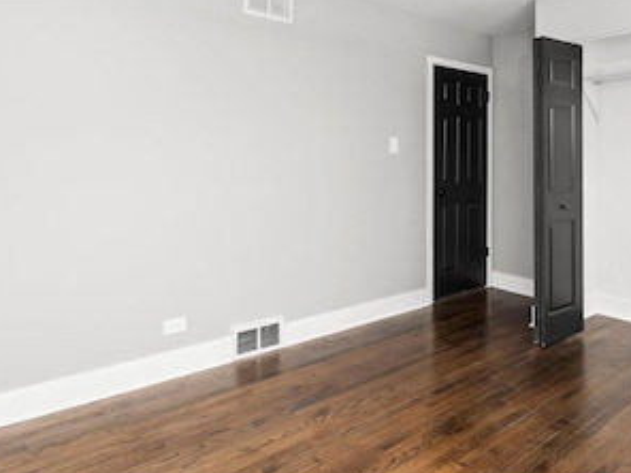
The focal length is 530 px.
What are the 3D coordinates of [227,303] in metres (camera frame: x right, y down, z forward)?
(-0.54, 0.41, 3.69)

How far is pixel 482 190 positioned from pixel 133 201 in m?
3.34

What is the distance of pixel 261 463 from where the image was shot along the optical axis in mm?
2515

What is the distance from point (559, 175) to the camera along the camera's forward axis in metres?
3.67

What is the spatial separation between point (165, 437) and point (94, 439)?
0.33 meters

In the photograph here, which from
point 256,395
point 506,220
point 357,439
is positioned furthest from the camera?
point 506,220

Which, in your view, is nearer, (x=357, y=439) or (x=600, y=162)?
(x=357, y=439)

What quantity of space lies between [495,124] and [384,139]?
4.85 ft

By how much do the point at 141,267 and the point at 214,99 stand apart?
44.7 inches

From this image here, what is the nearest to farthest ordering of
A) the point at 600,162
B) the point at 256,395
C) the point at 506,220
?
the point at 256,395 → the point at 600,162 → the point at 506,220

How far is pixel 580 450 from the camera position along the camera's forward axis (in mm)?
2395

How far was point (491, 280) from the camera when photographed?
532cm

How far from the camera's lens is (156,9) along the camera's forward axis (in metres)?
3.18

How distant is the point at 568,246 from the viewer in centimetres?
382

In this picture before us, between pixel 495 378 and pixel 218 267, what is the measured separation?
6.19 feet

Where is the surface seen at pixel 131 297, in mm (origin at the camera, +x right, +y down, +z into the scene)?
(-1036, 322, 3322)

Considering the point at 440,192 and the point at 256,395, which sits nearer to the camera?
the point at 256,395

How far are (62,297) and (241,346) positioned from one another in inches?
45.2

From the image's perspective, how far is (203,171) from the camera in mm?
3497

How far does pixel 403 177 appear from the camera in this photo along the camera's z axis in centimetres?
453

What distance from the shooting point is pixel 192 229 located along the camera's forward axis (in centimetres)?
350

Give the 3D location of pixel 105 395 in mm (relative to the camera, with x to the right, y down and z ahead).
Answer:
(-1132, 854, 3282)

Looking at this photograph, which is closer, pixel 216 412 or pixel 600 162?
pixel 216 412
